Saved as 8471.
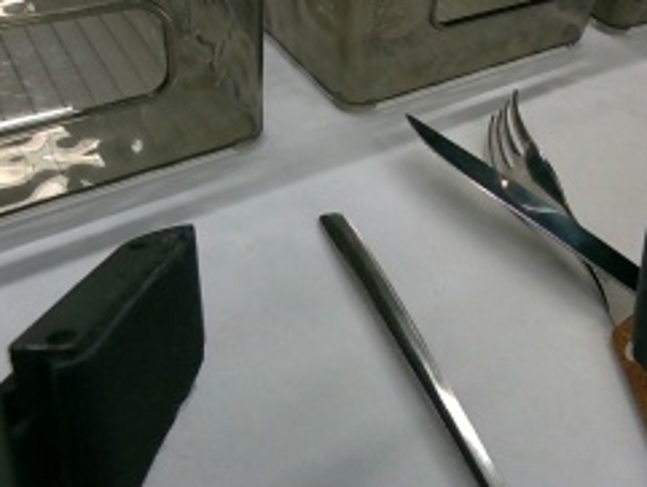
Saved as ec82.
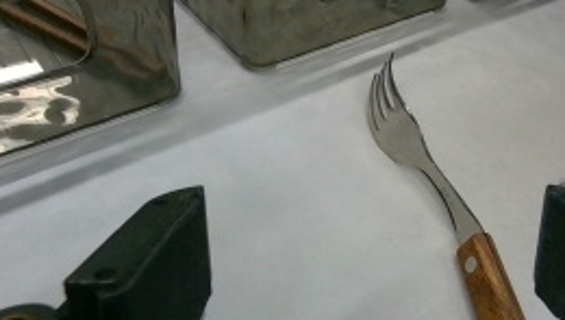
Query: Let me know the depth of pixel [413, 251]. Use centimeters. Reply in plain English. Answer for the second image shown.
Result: The z-distance from the camera to pixel [413, 251] is 17.3 centimetres.
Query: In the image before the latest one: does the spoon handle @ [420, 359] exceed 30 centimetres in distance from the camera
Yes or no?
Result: no
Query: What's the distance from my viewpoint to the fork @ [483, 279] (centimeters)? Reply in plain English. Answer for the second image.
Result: From where the picture was taken, the fork @ [483, 279] is about 15.4 centimetres away.
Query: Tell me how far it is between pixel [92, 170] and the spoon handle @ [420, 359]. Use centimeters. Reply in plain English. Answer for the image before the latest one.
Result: A straight line from pixel [92, 170] to the spoon handle @ [420, 359] would be 11.6 centimetres long.
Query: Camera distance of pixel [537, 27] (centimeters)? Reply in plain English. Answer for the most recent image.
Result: Measured from the camera, pixel [537, 27] is 29.6 centimetres away.
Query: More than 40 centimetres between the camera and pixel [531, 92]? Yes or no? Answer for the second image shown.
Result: no
